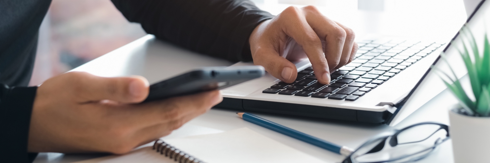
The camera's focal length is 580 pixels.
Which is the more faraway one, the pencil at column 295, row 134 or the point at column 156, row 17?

point at column 156, row 17

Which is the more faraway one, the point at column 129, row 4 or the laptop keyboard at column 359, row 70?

point at column 129, row 4

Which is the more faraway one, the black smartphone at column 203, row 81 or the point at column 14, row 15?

point at column 14, row 15

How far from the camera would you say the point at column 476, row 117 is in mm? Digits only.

489

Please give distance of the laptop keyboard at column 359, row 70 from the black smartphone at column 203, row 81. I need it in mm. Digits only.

354

